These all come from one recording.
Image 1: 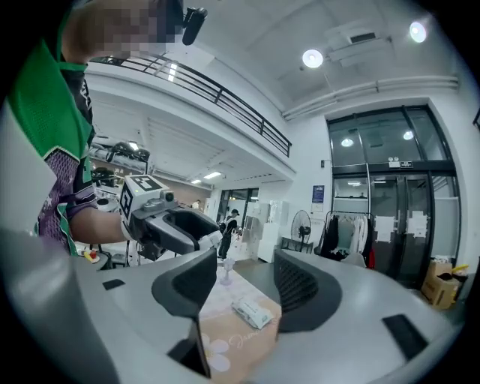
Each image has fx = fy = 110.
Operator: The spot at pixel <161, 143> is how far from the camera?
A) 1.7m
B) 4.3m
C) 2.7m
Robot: C
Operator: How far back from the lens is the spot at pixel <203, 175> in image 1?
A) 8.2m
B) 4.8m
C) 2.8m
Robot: B
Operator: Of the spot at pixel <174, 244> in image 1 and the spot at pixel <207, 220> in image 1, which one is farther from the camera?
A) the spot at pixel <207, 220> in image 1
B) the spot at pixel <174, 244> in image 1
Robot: A
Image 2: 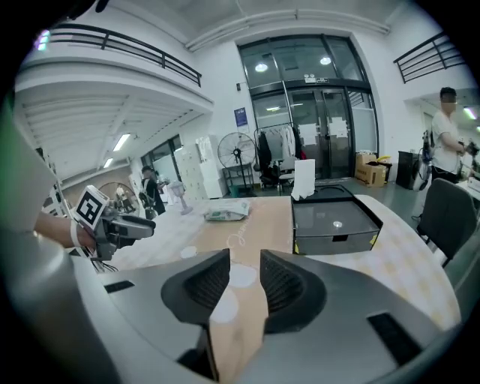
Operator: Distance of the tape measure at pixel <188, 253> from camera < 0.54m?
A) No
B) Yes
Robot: B
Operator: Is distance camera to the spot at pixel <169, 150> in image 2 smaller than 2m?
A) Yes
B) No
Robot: B
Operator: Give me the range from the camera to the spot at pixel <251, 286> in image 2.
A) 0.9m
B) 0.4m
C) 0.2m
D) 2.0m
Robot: C
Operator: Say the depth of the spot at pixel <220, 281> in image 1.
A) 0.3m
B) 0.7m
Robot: B
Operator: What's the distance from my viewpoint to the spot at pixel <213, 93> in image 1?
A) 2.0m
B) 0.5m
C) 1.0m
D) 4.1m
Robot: A
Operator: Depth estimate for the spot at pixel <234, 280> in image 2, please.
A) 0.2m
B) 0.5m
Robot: A
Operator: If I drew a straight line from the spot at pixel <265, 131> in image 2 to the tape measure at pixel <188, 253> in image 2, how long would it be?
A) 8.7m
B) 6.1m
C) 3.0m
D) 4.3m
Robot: C
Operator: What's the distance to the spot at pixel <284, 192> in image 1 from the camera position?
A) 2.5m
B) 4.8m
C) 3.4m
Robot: C
